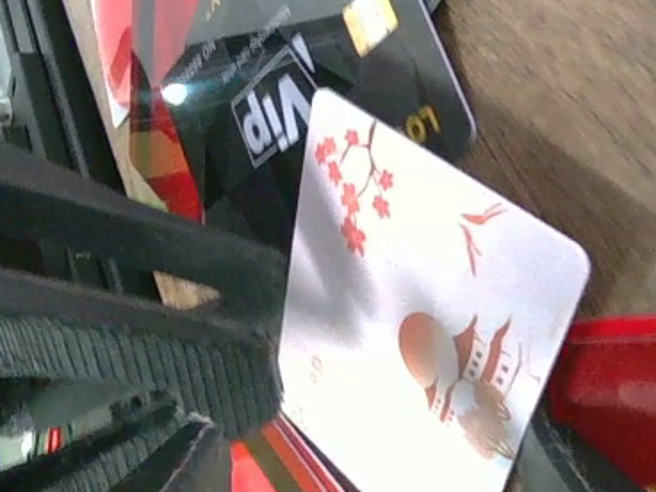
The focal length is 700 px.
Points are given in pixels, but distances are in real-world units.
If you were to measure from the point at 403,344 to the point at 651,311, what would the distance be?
0.041 meters

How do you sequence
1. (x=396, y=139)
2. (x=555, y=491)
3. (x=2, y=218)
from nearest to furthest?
(x=555, y=491)
(x=396, y=139)
(x=2, y=218)

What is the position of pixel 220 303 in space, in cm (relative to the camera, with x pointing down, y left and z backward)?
(1.1, 2.1, -14.0)

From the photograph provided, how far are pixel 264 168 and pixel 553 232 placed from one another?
0.244 feet

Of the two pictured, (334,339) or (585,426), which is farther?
(334,339)

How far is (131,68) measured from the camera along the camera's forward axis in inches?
8.22

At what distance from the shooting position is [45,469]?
0.115 m

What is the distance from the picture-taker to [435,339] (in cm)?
10.6

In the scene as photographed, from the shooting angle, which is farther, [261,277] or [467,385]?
[261,277]

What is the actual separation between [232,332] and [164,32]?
102 millimetres

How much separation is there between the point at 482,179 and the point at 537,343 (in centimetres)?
2.6

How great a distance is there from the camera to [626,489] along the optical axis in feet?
0.235

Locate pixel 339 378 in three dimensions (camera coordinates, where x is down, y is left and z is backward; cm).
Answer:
(2.4, -0.2, -12.8)

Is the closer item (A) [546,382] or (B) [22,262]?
(A) [546,382]

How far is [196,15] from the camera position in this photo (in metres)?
0.160

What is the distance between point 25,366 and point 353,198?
0.182 ft

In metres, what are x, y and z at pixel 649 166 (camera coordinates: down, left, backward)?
(-0.009, -0.038, -0.081)

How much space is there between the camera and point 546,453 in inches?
3.43

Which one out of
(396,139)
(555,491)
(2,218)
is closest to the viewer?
(555,491)

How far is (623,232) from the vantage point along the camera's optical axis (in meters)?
0.085

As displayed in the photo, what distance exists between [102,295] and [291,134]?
50mm

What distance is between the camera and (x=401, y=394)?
0.115m

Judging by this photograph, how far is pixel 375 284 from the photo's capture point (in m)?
0.115
